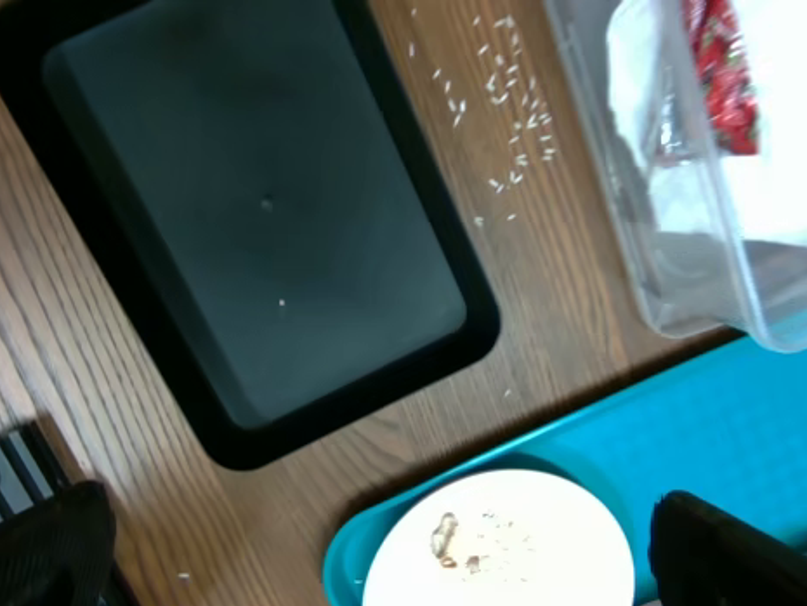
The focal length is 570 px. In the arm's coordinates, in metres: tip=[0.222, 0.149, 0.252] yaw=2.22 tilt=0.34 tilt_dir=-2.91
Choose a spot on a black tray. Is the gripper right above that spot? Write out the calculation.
Black tray: at (288, 263)
Where the gripper would land: (325, 306)
Offset right in the image ≈ -0.021 m
Offset up in the image ≈ 0.026 m
Image right, in the arm's axes = (cos(yaw), sin(yaw)) = (cos(2.22), sin(2.22)) = (-0.605, 0.797)
Image up, in the arm's axes = (-sin(yaw), cos(yaw)) = (-0.797, -0.605)
Move = offset right * image right + offset up * image up = -0.021 * (-0.605, 0.797) + 0.026 * (-0.797, -0.605) = (-0.008, -0.032) m
New position = tip + move = (0.222, 0.149) + (-0.008, -0.032) = (0.214, 0.117) m
Length of the move = sqrt((-0.008)^2 + (-0.032)^2) = 0.033 m
Lined up (within 0.02 m)? 0.033 >= 0.02, so no
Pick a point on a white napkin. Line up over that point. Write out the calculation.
White napkin: at (790, 183)
Where the gripper would land: (325, 306)
Offset right in the image ≈ 0.282 m
Offset up in the image ≈ 0.080 m
Image right, in the arm's axes = (cos(yaw), sin(yaw)) = (cos(2.22), sin(2.22)) = (-0.605, 0.797)
Image up, in the arm's axes = (-sin(yaw), cos(yaw)) = (-0.797, -0.605)
Move = offset right * image right + offset up * image up = 0.282 * (-0.605, 0.797) + 0.080 * (-0.797, -0.605) = (-0.234, 0.176) m
New position = tip + move = (0.222, 0.149) + (-0.234, 0.176) = (-0.012, 0.325) m
Length of the move = sqrt((-0.234)^2 + 0.176^2) = 0.293 m
Lined up to begin with (within 0.02 m)? 0.293 >= 0.02, so no
